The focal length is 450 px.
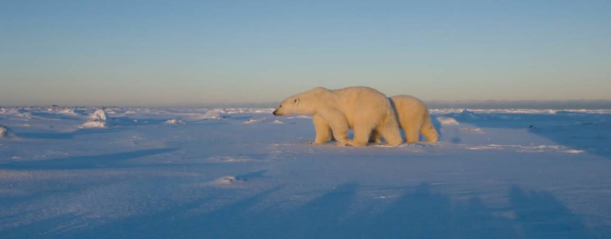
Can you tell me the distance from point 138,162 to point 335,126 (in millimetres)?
4856

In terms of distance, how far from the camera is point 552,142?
11586 mm

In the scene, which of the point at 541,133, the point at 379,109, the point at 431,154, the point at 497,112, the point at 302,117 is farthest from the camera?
the point at 497,112

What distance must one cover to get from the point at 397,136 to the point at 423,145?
0.62 meters

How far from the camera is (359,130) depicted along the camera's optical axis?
10.4m

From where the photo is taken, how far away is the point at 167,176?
5586 millimetres

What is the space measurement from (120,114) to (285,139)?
18118 millimetres

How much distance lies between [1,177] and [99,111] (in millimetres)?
13384

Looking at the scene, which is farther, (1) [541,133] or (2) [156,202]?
(1) [541,133]

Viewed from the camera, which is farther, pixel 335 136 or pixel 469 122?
pixel 469 122

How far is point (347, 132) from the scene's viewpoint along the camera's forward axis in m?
10.7

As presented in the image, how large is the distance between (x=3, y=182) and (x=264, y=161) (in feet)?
11.6

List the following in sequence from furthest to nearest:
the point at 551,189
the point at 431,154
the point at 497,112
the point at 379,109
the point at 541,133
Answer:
the point at 497,112 → the point at 541,133 → the point at 379,109 → the point at 431,154 → the point at 551,189

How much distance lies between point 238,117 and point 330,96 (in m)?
17.7

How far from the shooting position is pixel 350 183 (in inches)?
208

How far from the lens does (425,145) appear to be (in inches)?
400

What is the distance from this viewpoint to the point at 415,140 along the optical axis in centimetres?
1163

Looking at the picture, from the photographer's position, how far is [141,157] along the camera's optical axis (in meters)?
7.58

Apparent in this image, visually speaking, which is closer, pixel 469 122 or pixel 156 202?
pixel 156 202

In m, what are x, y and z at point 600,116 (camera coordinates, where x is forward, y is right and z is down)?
(27.41, 17.92, -0.19)

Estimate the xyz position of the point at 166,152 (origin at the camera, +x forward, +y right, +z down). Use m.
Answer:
(8.44, -2.61, 0.62)

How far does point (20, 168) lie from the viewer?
5.67 meters

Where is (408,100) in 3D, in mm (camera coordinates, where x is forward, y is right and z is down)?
(11703, 2683, -482)
